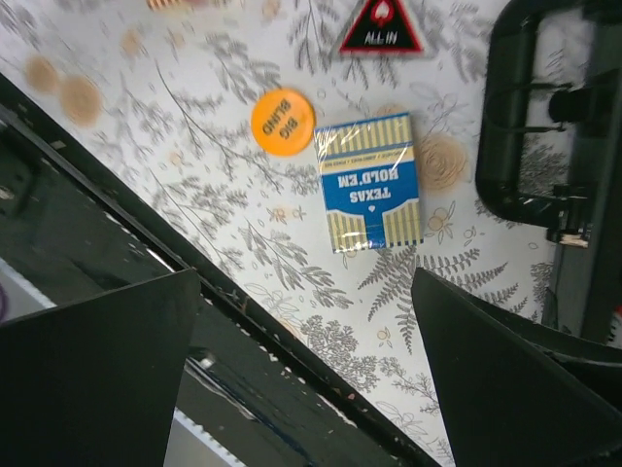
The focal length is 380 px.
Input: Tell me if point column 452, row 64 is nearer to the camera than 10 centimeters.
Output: No
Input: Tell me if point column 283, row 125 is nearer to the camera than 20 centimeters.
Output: No
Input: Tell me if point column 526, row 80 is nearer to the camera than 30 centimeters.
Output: Yes
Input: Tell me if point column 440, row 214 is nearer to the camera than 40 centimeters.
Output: Yes
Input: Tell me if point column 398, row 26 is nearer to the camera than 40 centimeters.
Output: Yes
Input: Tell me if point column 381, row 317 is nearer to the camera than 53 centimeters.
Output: Yes
